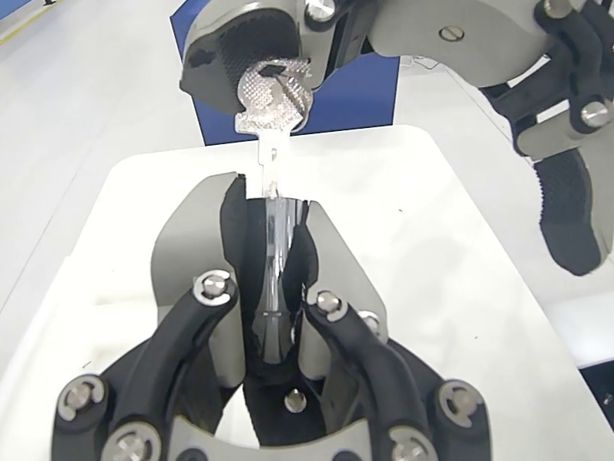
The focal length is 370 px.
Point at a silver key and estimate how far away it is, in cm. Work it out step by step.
Pixel: (273, 95)
Edges: (273, 58), (273, 197)
Size in pixels = 197 - 58 = 139 px
Real size ≈ 4.4 cm
Distance = focal length * real size / size in pixels = 370 * 4.4 / 139 = 11.7 cm
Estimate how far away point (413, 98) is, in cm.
199.4
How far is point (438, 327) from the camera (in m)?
0.396
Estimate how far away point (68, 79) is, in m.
2.647
